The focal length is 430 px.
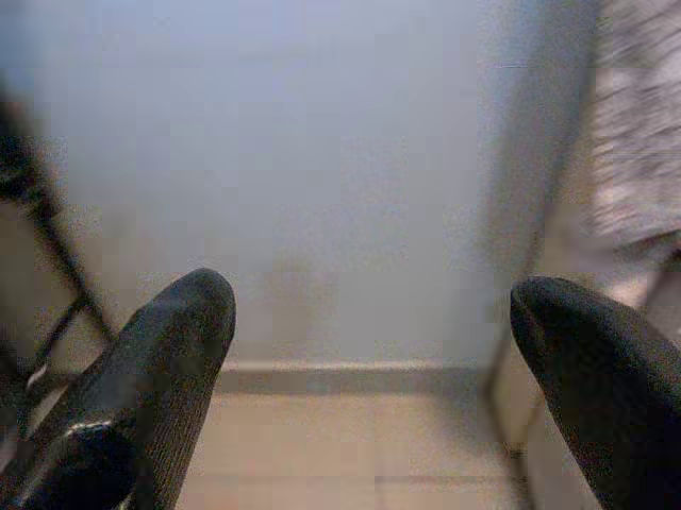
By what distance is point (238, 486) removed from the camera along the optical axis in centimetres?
78.9

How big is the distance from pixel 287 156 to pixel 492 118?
0.27m

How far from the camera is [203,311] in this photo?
0.08m

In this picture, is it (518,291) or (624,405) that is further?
(518,291)

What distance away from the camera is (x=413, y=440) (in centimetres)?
83.0

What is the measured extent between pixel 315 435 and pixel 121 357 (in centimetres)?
85.2

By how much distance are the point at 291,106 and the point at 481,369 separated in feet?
2.09

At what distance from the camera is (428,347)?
33.20 inches

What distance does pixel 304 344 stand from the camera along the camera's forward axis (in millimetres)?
853

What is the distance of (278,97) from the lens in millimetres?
539

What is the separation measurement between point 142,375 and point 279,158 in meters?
0.56

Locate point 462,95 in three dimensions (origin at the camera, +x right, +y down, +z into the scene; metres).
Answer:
(0.149, -0.190, 0.525)

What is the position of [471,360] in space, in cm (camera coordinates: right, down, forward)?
(26.2, 22.0, 85.9)

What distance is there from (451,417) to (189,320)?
87.8 centimetres

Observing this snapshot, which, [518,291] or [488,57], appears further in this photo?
[488,57]

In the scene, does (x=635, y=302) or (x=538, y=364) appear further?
(x=635, y=302)

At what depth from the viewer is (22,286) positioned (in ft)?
2.59

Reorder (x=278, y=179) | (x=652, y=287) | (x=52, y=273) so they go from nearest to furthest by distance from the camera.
(x=652, y=287) < (x=278, y=179) < (x=52, y=273)

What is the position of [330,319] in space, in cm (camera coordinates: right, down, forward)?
(-1.9, 12.8, 80.2)

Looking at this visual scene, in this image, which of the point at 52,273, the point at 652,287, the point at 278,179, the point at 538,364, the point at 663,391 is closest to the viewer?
the point at 663,391

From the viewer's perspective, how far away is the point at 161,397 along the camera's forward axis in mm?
63

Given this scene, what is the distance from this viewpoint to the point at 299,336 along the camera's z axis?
2.747ft

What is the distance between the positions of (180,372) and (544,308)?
7.1 centimetres
